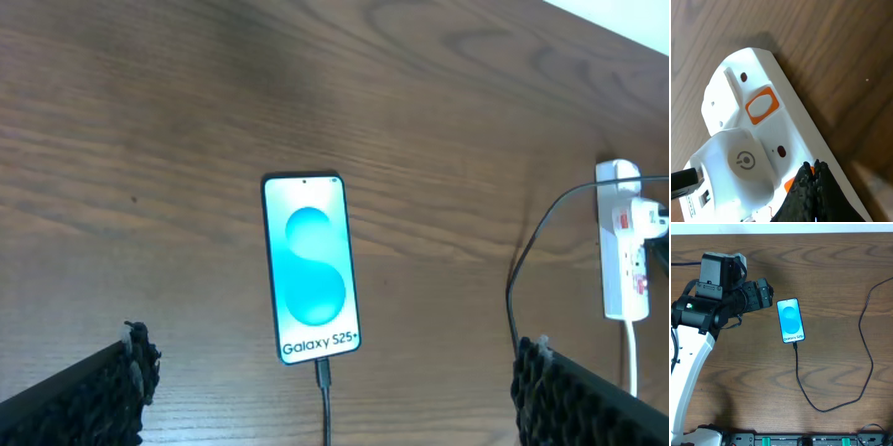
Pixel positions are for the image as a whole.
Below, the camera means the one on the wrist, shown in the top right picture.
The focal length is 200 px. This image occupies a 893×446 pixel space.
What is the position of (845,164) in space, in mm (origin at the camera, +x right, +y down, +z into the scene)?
(36, 30, 109)

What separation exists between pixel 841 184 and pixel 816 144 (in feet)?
0.083

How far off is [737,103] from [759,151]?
3.9cm

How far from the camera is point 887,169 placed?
92 millimetres

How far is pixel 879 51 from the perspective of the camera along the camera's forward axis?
0.091m

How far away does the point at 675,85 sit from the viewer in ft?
0.970

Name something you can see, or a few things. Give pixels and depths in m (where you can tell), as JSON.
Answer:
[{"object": "strip", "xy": [753, 133]}, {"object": "orange switch", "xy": [789, 183]}, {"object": "plug", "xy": [745, 161], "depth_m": 0.098}]

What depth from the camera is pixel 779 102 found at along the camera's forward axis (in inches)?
4.70

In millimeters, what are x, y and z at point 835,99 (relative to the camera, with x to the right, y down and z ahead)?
(31, -7, 112)

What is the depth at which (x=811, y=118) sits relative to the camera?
12.5 centimetres

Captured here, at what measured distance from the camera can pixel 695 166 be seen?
0.106m

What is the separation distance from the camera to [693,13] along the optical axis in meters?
0.238

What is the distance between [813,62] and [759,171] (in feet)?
0.229

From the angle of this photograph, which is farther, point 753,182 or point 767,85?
point 767,85

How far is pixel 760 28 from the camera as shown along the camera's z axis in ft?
0.511

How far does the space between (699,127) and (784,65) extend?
0.157 metres

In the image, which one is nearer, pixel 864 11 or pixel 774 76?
pixel 864 11
